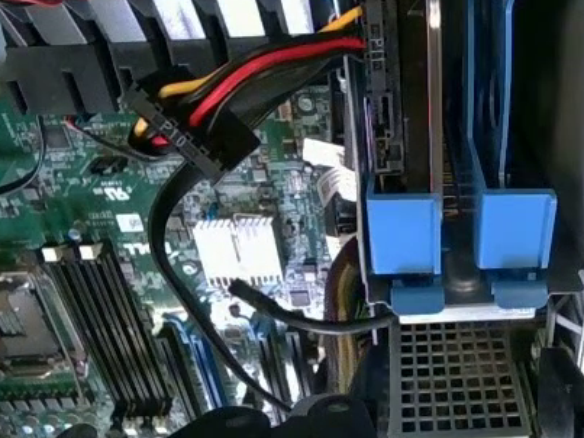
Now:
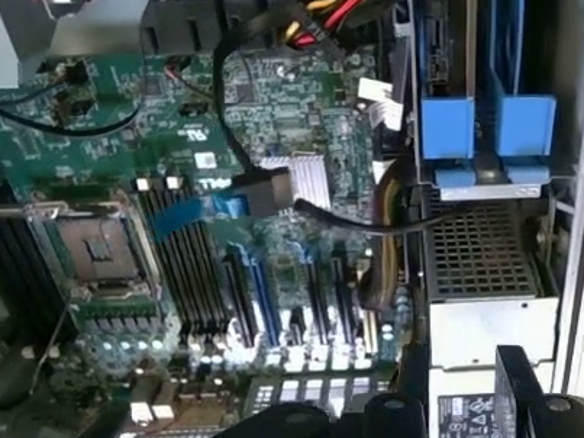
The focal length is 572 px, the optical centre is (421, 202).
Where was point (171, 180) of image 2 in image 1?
[85, 250]
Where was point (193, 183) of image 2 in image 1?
[117, 248]
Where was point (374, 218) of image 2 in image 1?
[327, 311]
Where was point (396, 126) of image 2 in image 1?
[352, 197]
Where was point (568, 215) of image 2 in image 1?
[572, 331]
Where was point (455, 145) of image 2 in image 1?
[416, 257]
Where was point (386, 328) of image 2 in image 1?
hidden
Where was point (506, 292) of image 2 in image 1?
[490, 430]
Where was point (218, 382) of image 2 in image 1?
out of view
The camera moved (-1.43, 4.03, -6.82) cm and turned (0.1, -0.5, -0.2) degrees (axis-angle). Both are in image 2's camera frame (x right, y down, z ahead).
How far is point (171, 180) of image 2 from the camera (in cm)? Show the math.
Match in image 1: (85, 250)
Lens distortion: small
With the camera's turn undone = (85, 250) rotated by (-0.1, 0.5, 0.2) degrees = (91, 250)
Disparity in x = 91 - 171 = -80 px
Pixels from centre = 91 - 421 = -330 px
Depth = (focal length × move right - pixels from centre × move ahead) / disparity = (572 × (-1.43) - (-330) × (-6.82)) / (-80) = (-817.96 - 2250.6) / (-80) = -3068.56 / (-80) = 38.4 cm
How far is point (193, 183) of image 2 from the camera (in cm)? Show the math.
Match in image 1: (117, 248)
Lens distortion: small
With the camera's turn undone = (117, 248) rotated by (-0.1, 0.5, 0.2) degrees = (123, 248)
Disparity in x = 123 - 193 = -70 px
Pixels from centre = 123 - 421 = -298 px
Depth = (focal length × move right - pixels from centre × move ahead) / disparity = (572 × (-1.43) - (-298) × (-6.82)) / (-70) = (-817.96 - 2032.36) / (-70) = -2850.32 / (-70) = 40.7 cm
